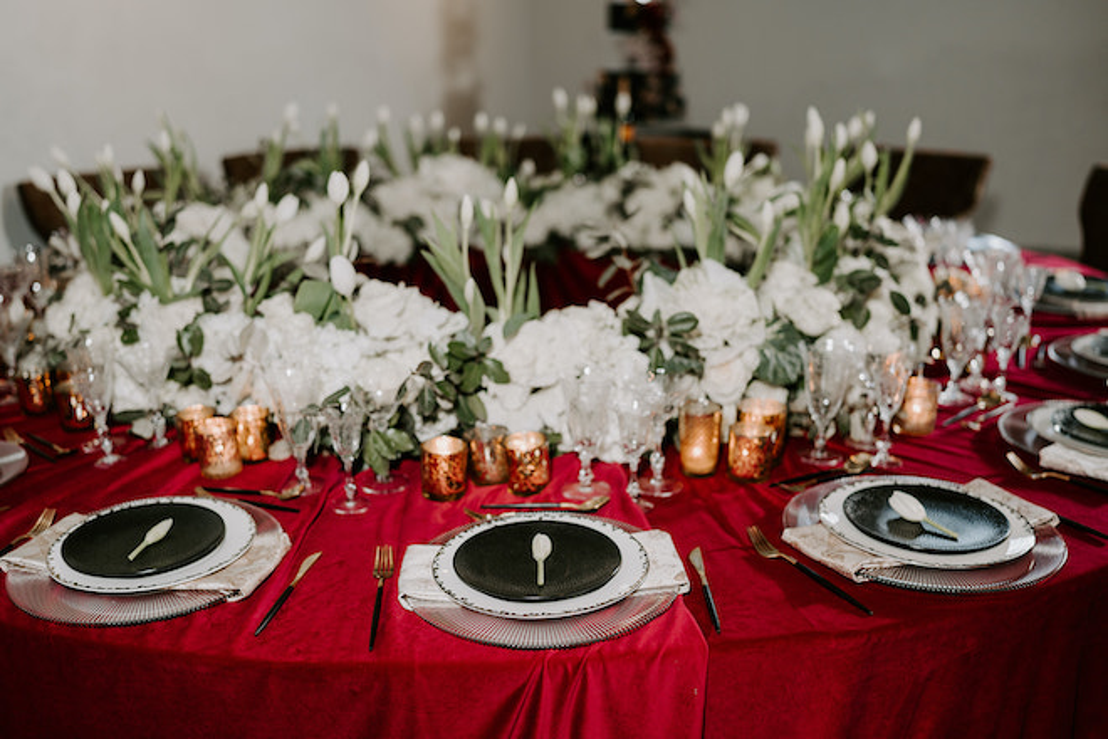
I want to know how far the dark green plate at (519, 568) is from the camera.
1.73 m.

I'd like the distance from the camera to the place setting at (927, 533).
1.83 m.

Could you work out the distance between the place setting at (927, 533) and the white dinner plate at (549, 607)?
0.55 m.

